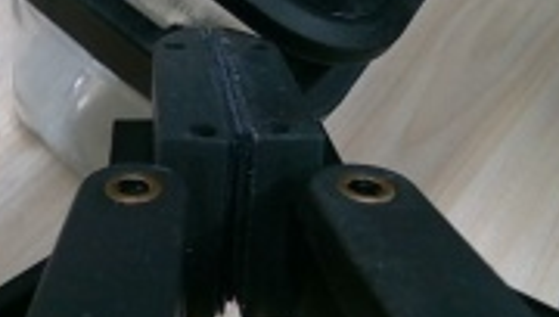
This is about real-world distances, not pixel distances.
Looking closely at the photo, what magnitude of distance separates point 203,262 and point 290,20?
1.91 inches

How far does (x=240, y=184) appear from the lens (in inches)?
3.27

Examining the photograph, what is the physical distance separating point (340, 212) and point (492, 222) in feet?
0.534

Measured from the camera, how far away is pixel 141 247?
0.213 feet

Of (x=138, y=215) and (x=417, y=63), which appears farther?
(x=417, y=63)

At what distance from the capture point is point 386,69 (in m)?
0.233

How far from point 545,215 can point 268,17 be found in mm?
153

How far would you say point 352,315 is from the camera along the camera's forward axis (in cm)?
6.7

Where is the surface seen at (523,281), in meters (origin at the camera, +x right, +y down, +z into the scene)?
(0.071, 0.036, 0.222)

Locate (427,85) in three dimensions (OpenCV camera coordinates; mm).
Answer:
(48, -25, 237)

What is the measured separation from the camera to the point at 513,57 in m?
0.254

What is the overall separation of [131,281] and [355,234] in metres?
0.023

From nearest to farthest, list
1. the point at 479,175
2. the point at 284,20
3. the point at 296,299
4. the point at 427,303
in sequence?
the point at 427,303 < the point at 296,299 < the point at 284,20 < the point at 479,175

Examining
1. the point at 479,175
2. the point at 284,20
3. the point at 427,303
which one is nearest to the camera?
the point at 427,303

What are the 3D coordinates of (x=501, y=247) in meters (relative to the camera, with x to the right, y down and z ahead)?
(0.066, 0.026, 0.223)

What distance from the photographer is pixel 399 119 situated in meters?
0.228

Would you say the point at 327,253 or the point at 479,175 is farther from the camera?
the point at 479,175

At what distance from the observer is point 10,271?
170 mm

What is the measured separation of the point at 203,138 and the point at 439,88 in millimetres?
172

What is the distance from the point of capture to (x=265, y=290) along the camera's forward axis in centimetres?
8.5

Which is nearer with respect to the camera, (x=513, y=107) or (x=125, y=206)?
(x=125, y=206)

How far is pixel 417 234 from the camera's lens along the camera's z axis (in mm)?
71

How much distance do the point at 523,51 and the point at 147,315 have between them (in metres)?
0.228
